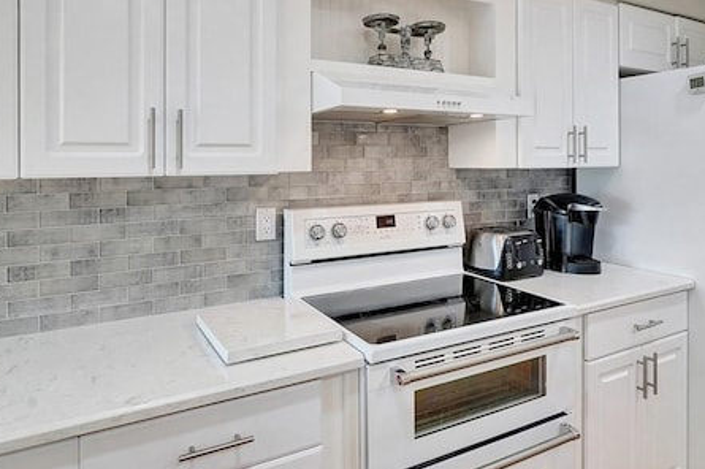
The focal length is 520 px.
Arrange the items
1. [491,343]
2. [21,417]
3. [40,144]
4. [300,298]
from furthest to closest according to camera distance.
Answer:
[300,298], [491,343], [40,144], [21,417]

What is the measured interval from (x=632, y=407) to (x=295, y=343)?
1.37 metres

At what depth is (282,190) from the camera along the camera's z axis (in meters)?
1.90

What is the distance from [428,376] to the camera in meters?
1.42

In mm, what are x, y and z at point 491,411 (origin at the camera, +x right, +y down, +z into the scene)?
(422, 531, 1586)

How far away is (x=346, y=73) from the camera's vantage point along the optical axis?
1727mm

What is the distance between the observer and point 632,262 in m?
2.32

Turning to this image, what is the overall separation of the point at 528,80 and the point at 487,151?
0.33m

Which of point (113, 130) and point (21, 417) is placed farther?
point (113, 130)

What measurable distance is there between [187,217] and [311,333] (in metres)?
0.62

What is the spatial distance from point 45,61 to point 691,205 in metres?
2.28

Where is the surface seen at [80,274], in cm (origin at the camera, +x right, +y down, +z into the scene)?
(-82, 12, 161)

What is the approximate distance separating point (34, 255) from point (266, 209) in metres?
0.71

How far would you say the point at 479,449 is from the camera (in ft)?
5.11

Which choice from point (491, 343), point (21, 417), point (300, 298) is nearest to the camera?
point (21, 417)

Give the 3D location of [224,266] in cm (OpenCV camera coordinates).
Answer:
(-44, 11, 181)

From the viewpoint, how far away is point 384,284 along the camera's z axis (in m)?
1.98

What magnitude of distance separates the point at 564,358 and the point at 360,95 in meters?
1.08

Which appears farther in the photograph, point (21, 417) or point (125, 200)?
point (125, 200)

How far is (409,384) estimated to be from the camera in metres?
1.42

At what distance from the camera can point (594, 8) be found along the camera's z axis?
2.18 meters

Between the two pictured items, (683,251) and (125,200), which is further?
(683,251)

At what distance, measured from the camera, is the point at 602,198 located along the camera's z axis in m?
2.44
